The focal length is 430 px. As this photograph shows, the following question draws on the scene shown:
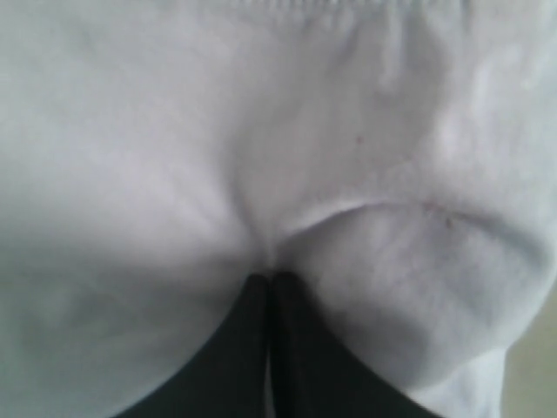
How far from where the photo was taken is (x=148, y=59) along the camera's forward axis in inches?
4.20

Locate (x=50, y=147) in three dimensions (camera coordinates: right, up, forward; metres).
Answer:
(-0.056, 0.011, 0.107)

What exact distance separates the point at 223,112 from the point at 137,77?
0.02 meters

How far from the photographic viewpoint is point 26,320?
11.8 cm

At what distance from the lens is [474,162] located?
0.10m

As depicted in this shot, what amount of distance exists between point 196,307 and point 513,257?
8.0 centimetres

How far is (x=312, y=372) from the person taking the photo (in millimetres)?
72

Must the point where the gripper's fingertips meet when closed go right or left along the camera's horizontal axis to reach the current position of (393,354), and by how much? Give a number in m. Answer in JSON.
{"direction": "right", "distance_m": 0.029}

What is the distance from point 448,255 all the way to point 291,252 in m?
0.04

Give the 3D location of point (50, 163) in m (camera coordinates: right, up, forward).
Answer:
(-0.056, 0.007, 0.107)

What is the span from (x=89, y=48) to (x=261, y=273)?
0.07 meters

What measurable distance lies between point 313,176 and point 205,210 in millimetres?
29

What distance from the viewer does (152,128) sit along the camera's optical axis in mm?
108

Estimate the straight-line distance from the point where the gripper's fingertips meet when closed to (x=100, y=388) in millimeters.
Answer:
54

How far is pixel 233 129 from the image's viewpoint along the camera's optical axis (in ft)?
0.36

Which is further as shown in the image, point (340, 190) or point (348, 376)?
point (340, 190)

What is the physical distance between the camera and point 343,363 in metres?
0.07

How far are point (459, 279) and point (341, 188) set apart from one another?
0.04 meters

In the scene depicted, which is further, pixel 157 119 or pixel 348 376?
pixel 157 119

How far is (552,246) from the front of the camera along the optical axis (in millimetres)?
98

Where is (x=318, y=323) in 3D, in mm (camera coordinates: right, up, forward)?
(8, -27, 89)

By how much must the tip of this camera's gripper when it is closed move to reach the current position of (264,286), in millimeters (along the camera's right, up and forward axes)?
(-3, 9, -13)

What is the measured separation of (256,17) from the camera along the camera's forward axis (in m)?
0.11
